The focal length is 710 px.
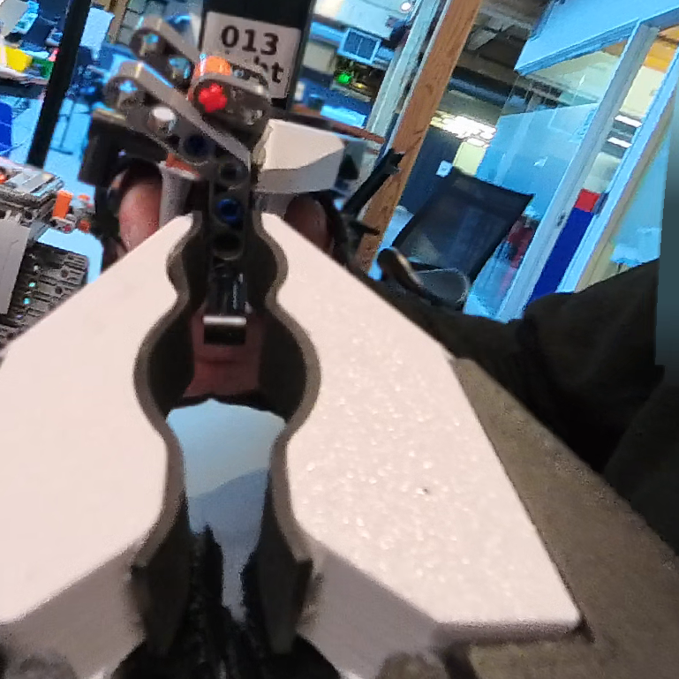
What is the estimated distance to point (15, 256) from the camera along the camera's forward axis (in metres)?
0.372

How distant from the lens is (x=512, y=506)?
0.079 m

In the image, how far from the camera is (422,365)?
96mm

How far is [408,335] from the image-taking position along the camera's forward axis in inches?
3.97

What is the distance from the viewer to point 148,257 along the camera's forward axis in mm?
110

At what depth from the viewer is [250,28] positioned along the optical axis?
28.0cm

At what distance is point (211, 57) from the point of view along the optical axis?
0.137 m

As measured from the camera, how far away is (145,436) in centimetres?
8.0
